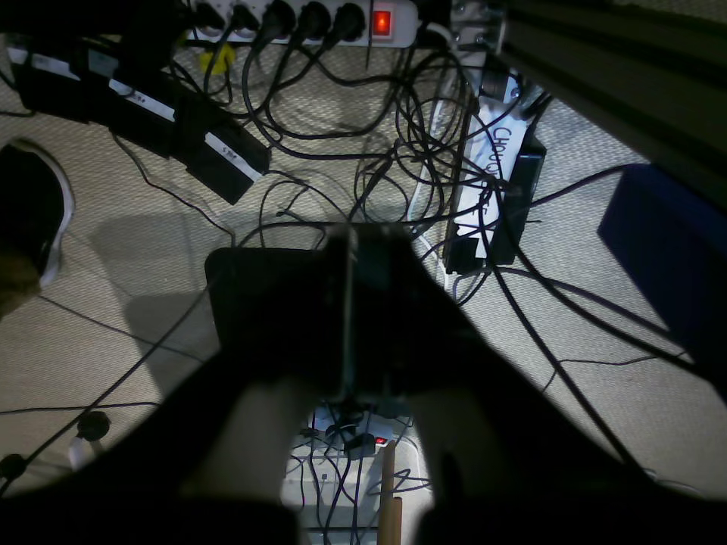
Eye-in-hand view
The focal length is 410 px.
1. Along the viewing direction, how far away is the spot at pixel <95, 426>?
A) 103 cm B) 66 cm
A
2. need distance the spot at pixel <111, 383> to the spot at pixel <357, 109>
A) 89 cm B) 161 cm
A
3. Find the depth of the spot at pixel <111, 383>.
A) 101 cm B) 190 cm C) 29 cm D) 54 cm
A
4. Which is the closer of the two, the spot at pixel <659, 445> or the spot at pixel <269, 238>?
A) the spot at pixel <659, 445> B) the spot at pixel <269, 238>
B
